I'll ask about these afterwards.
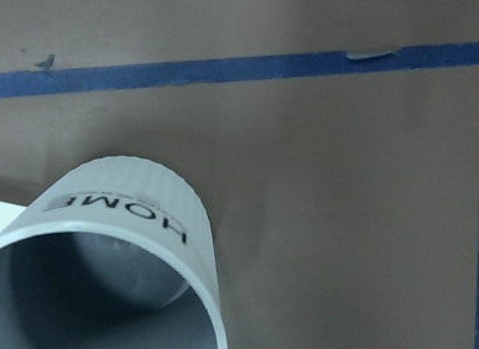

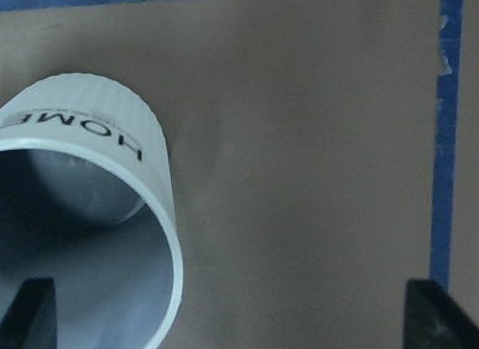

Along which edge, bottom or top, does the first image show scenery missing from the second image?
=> Top.
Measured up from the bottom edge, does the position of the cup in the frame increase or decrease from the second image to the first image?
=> Decrease.
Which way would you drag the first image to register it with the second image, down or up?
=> Up.
